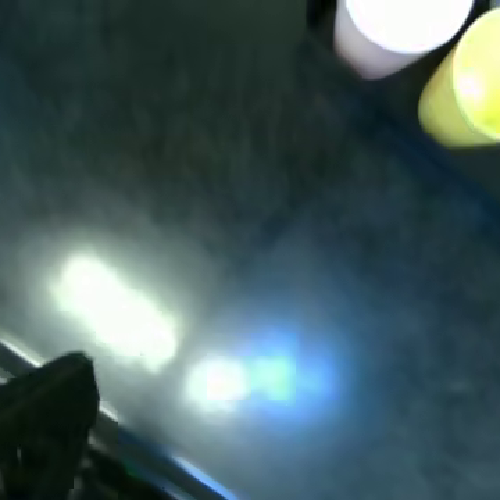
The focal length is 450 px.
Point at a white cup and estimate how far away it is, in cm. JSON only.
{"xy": [389, 29], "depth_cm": 24.1}
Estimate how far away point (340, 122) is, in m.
0.329
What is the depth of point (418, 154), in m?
0.335
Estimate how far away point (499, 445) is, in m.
0.348
